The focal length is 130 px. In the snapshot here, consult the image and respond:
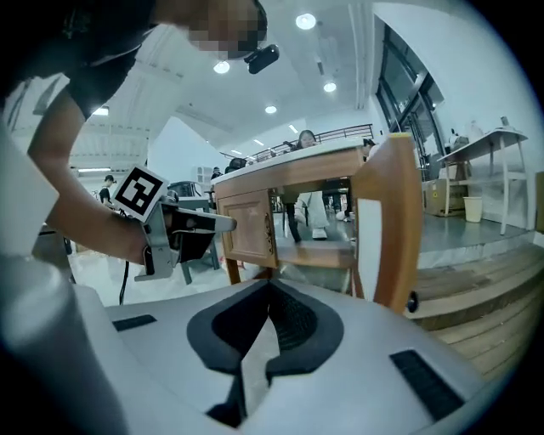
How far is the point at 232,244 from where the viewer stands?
21.12 inches

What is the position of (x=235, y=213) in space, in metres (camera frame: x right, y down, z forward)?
(-0.142, -0.001, 0.506)

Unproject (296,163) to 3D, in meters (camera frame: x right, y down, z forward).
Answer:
(0.078, -0.151, 0.365)

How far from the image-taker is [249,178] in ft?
1.484

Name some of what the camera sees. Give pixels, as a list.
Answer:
- dark knob (412, 300)

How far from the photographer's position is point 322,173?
334 millimetres

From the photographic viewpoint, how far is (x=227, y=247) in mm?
551

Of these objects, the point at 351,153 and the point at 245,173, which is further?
the point at 245,173

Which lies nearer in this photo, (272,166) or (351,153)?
(351,153)

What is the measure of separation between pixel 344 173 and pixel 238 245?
464 mm

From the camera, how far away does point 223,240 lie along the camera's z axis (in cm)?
55.5

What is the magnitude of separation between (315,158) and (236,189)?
308 millimetres

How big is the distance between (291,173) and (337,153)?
0.144 m

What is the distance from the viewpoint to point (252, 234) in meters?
0.478

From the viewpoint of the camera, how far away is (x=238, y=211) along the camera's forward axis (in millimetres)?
497

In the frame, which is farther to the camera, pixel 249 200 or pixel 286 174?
pixel 249 200

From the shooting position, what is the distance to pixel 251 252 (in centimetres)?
48.8

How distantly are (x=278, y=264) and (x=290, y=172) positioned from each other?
1.039 ft
